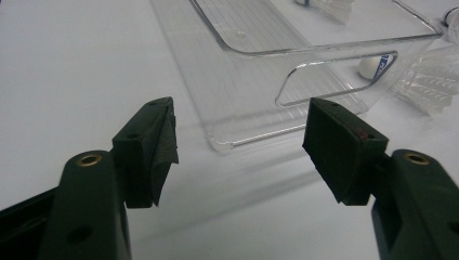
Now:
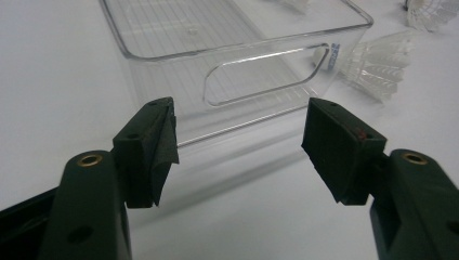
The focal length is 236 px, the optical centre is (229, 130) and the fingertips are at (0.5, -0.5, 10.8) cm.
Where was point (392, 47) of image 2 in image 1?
[448, 59]
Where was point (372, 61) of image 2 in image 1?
[426, 72]
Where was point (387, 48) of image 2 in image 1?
[442, 60]
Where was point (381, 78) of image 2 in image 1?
[434, 90]
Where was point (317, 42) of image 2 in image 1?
[389, 50]
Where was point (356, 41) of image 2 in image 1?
[422, 51]
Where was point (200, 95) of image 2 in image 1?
[276, 94]
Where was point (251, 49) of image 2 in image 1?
[331, 51]
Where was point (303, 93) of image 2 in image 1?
[352, 101]
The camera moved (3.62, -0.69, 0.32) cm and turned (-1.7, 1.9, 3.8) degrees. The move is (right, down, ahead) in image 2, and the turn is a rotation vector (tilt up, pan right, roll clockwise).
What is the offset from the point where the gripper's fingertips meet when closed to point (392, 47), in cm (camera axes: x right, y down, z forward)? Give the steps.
Match in image 1: (448, 59)
Lens distortion: small
Corrected for the turn = (448, 59) rotated by (1.7, -1.9, -3.8) degrees = (431, 40)
Disparity in x = 431 − 392 = 39 px
Pixels from centre = 431 − 229 = 202 px
Depth = (focal length × move right − pixels from centre × move ahead) / disparity = (236 × 3.62 − 202 × 0.32) / 39 = (854.32 − 64.64) / 39 = 789.68 / 39 = 20.2 cm
Right of the camera ≈ 14.1 cm
Down from the camera ≈ -7.2 cm
From the fingertips = (right, down, depth) − fingertips = (14.1, -7.2, 20.2) − (0.5, -0.5, 10.8) = (13.6, -6.7, 9.4) cm
Between the fingers? no
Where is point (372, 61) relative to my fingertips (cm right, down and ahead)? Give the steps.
Match in image 1: (426, 72)
Lens distortion: small
Corrected for the turn = (426, 72) rotated by (1.7, -1.9, -3.8) degrees = (410, 54)
Disparity in x = 410 − 372 = 38 px
Pixels from centre = 410 − 229 = 181 px
Depth = (focal length × move right − pixels from centre × move ahead) / disparity = (236 × 3.62 − 181 × 0.32) / 38 = (854.32 − 57.92) / 38 = 796.4 / 38 = 21.0 cm
Right of the camera ≈ 12.9 cm
Down from the camera ≈ -6.2 cm
From the fingertips = (right, down, depth) − fingertips = (12.9, -6.2, 21.0) − (0.5, -0.5, 10.8) = (12.4, -5.7, 10.2) cm
Between the fingers? no
